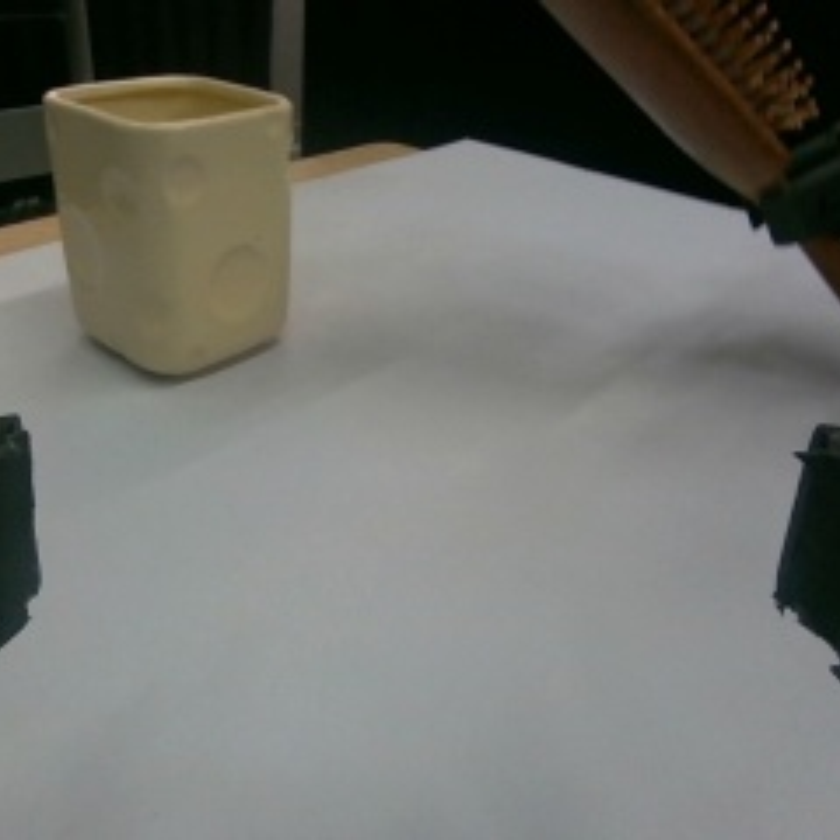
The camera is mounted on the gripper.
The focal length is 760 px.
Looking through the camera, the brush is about 28.4 cm away.
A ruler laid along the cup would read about 14.0 cm.
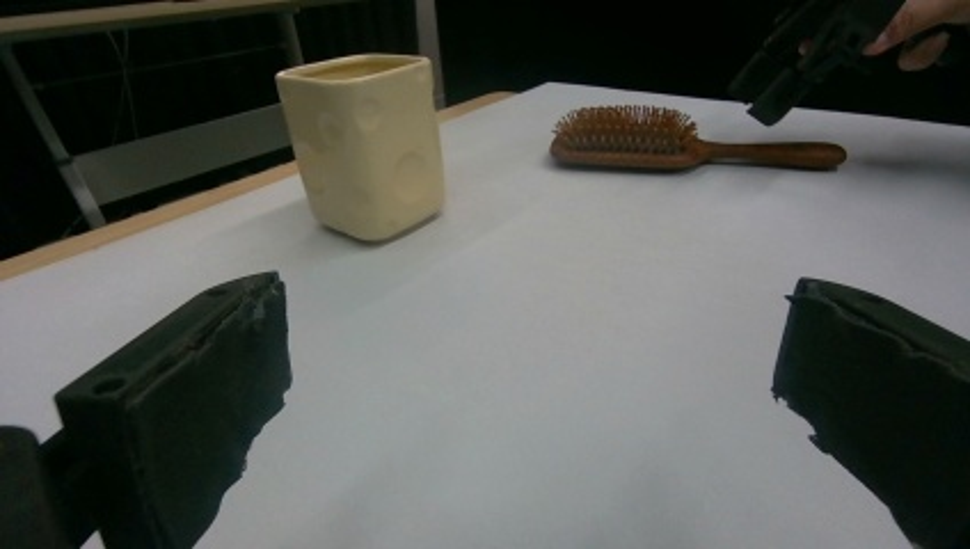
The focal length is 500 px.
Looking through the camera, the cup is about 30.3 cm away.
